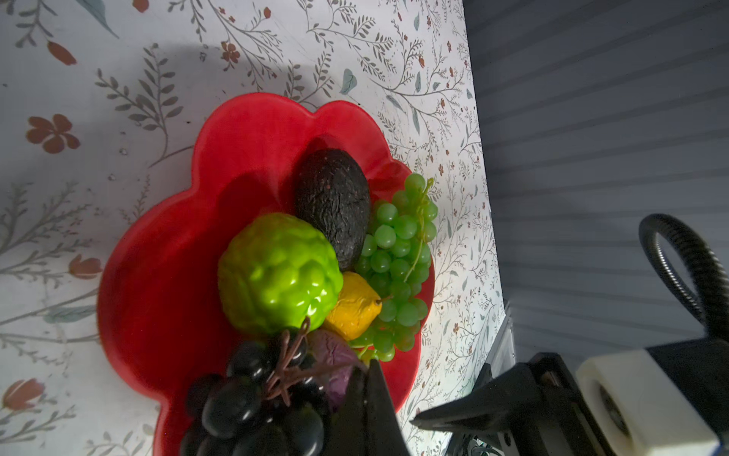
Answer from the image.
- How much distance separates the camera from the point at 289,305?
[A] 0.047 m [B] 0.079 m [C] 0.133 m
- [C]
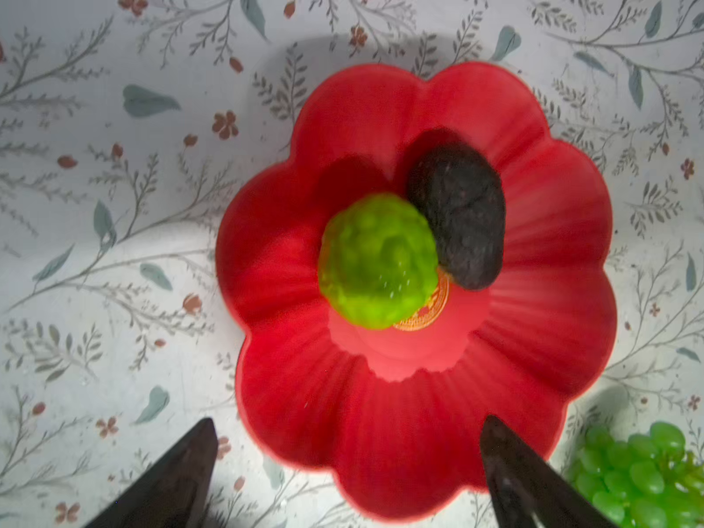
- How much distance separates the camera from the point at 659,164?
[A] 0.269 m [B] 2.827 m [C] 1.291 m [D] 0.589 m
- [A]
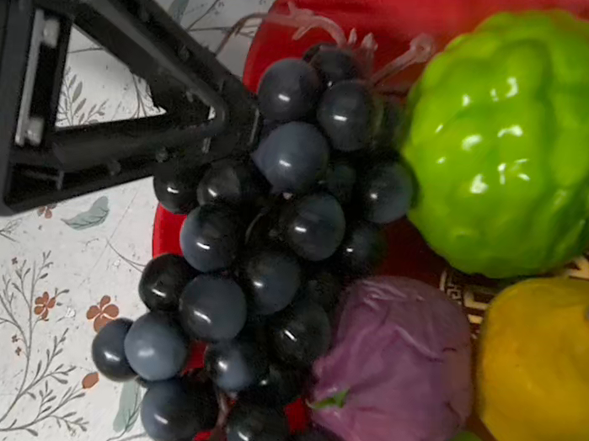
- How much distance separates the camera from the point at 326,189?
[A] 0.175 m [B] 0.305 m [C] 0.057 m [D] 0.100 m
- [A]
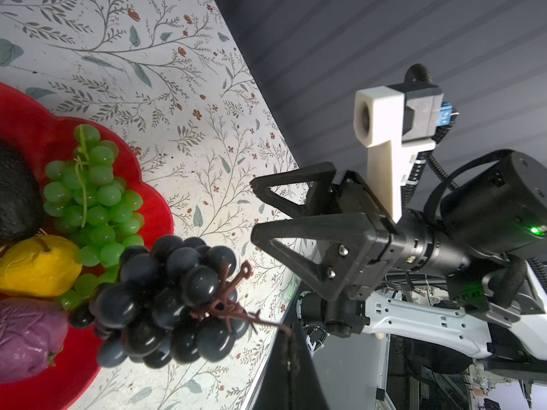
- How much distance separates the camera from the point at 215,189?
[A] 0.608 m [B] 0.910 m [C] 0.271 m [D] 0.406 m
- [D]
